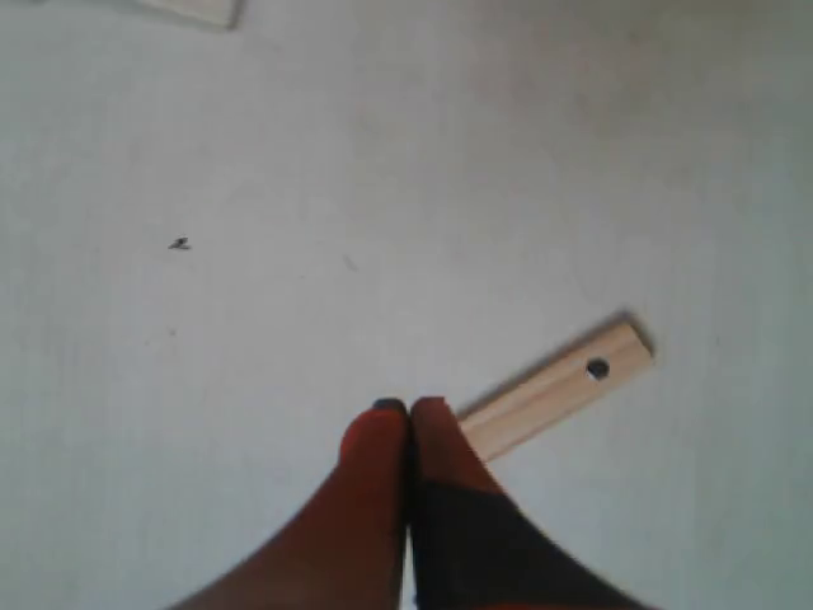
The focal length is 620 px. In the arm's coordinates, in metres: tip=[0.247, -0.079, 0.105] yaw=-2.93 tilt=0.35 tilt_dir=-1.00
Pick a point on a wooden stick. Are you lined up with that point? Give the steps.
Wooden stick: at (611, 356)
Going straight down, the gripper lands at: (446, 352)
Gap right in the picture: about 0.059 m
Gap up in the picture: about 0.001 m
Picture right, in the arm's axes = (cos(yaw), sin(yaw)) = (cos(-2.93), sin(-2.93)) = (-0.978, -0.210)
Picture up, in the arm's axes = (-sin(yaw), cos(yaw)) = (0.210, -0.978)
Move = gap right * picture right + gap up * picture up = 0.059 * (-0.978, -0.210) + 0.001 * (0.210, -0.978) = (-0.057, -0.013) m
Goal = tip + move = (0.247, -0.079) + (-0.057, -0.013) = (0.190, -0.092) m
Length of the move = sqrt((-0.057)^2 + (-0.013)^2) = 0.058 m
Lined up (within 0.02 m)? 0.058 >= 0.02, so no
